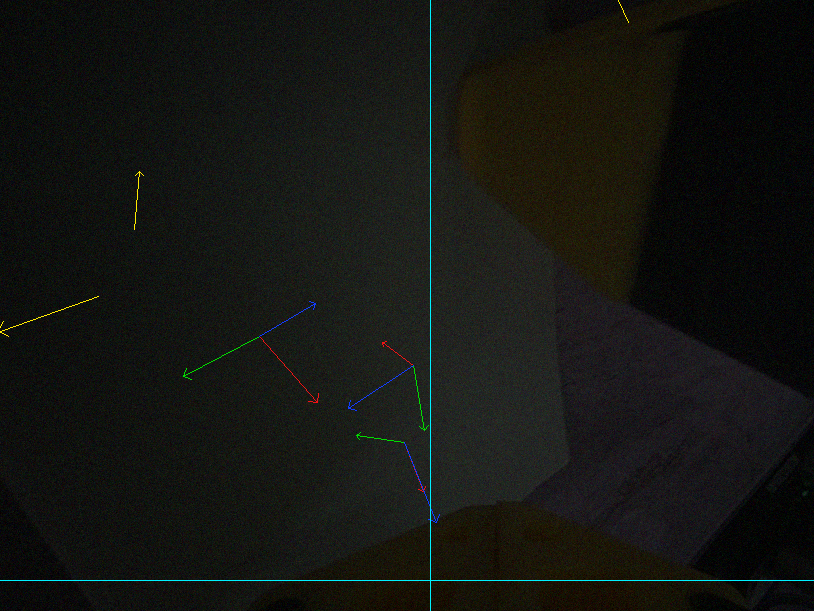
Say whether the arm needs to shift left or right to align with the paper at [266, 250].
left
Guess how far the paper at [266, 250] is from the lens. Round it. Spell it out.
eight centimetres
